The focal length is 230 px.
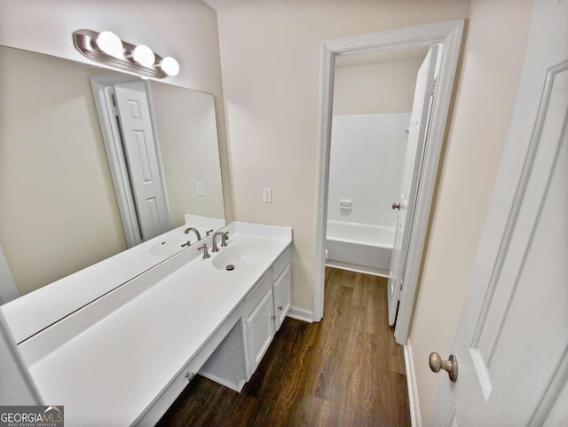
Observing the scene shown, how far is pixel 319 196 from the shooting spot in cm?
169

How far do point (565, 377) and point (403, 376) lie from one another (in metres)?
1.64

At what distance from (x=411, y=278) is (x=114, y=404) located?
1.67 m

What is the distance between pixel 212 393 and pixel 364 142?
2.94 metres

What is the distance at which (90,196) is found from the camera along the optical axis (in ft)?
3.24

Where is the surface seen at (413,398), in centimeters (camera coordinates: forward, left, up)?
(141, -78, -112)

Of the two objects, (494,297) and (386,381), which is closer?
(494,297)

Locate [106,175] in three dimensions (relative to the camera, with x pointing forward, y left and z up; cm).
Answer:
(103, 78, 17)

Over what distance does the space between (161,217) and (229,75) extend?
1111 mm

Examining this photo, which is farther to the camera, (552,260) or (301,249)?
(301,249)

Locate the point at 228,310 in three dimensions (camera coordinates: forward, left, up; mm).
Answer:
(1099, 261, -455)

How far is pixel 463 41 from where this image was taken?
1157mm

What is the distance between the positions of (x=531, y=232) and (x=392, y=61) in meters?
2.93

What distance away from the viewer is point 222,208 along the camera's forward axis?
1.87 metres

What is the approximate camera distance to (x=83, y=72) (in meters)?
0.93

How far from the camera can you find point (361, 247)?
2682 millimetres

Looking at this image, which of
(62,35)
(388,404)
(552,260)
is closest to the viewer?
(552,260)

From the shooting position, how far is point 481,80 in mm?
915

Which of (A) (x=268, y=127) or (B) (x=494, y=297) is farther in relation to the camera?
(A) (x=268, y=127)

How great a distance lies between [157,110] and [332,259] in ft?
7.85

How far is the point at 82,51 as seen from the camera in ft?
3.01

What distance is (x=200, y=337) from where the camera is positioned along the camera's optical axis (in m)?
0.94

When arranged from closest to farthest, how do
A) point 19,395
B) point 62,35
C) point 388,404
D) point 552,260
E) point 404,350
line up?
1. point 552,260
2. point 19,395
3. point 62,35
4. point 388,404
5. point 404,350
